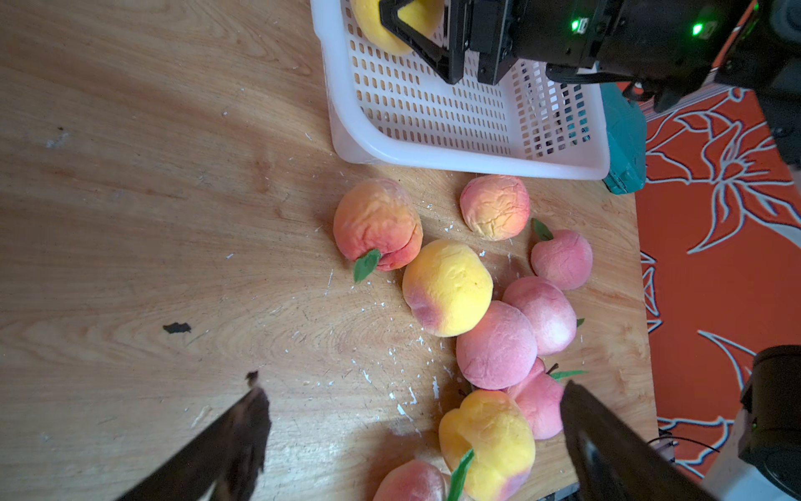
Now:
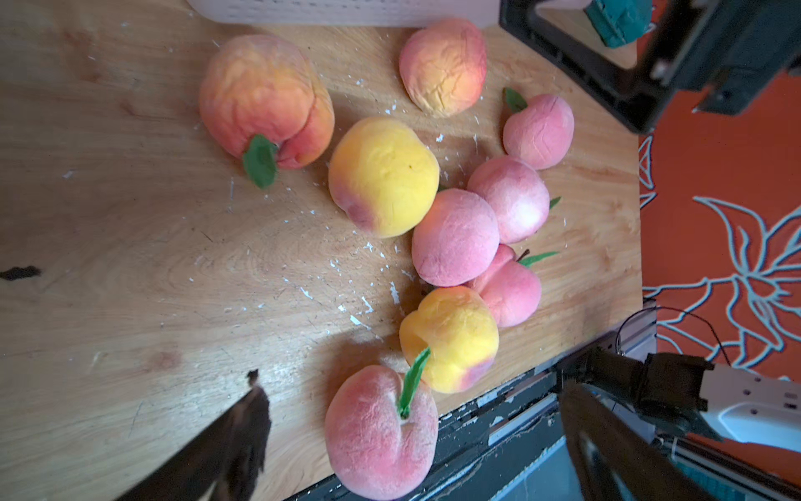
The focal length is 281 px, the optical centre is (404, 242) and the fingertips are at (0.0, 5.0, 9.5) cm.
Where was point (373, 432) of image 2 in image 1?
out of view
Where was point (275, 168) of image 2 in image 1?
[372, 270]
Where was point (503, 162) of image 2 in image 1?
[537, 283]
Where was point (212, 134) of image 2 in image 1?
[338, 241]
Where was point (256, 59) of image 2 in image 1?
[387, 200]
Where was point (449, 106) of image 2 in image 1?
[498, 234]
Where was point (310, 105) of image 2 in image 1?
[412, 231]
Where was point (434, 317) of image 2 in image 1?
[478, 418]
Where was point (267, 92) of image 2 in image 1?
[391, 222]
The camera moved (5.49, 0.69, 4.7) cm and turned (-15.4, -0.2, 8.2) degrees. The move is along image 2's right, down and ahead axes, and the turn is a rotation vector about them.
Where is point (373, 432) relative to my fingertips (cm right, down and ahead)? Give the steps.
Match in image 1: out of view, so can't triangulate
Depth ≈ 17.5 cm
Right of the camera ≈ -1.9 cm
Down from the camera ≈ 11.1 cm
Offset = (right, down, depth) − fingertips = (-1.9, 11.1, 17.5) − (0.0, 5.0, 9.5) = (-1.9, 6.1, 8.0) cm
Between the fingers? no
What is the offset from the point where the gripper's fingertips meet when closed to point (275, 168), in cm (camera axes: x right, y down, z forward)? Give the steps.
Match in image 1: (372, 270)
Lens distortion: small
Corrected for the turn = (372, 270) rotated by (15.4, 0.2, -8.2) degrees = (372, 198)
Shift in x = 372 − 275 = 97 px
Pixels from centre = 372 − 404 = -32 px
Depth = (focal length × move right − pixels from centre × move ahead) ÷ shift = (281 × 5.49 − (-32) × 4.7) ÷ 97 = (1542.69 − (-150.4)) ÷ 97 = 1693.09 ÷ 97 = 17.5 cm
Right of the camera ≈ -8.0 cm
Down from the camera ≈ -4.3 cm
Offset = (right, down, depth) − fingertips = (-8.0, -4.3, 17.5) − (0.0, 5.0, 9.5) = (-8.0, -9.3, 8.0) cm
Between the fingers? no
